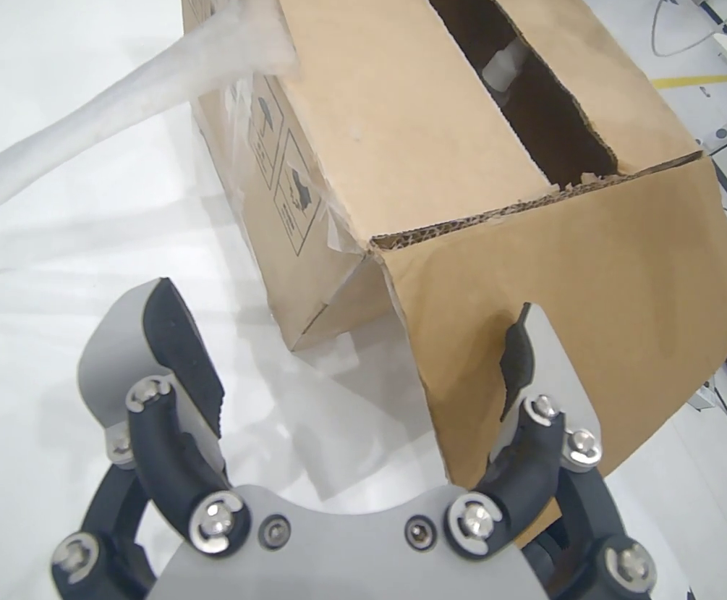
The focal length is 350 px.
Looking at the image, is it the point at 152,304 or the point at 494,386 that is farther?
the point at 494,386

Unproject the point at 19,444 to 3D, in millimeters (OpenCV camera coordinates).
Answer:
(-195, 82, 180)

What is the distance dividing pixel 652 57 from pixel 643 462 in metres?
3.158

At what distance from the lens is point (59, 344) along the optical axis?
0.202 m

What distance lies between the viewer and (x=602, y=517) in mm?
73

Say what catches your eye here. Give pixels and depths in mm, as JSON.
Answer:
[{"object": "cardboard box", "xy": [399, 122], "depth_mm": 141}]

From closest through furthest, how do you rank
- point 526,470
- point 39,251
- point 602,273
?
point 526,470 → point 602,273 → point 39,251

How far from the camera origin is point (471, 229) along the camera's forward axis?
0.129m

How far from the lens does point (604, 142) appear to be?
202 millimetres

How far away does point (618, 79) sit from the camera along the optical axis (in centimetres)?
23.8

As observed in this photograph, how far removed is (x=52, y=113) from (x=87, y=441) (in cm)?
25.1

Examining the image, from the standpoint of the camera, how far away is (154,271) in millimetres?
236

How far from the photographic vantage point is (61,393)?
0.194 meters

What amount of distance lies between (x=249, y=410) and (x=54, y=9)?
0.405 metres

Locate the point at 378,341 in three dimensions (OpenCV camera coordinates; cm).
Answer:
(1.2, 3.3, 27.9)

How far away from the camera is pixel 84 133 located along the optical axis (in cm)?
13.2

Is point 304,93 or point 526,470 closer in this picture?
point 526,470

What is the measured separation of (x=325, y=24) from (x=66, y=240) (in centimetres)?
22.0
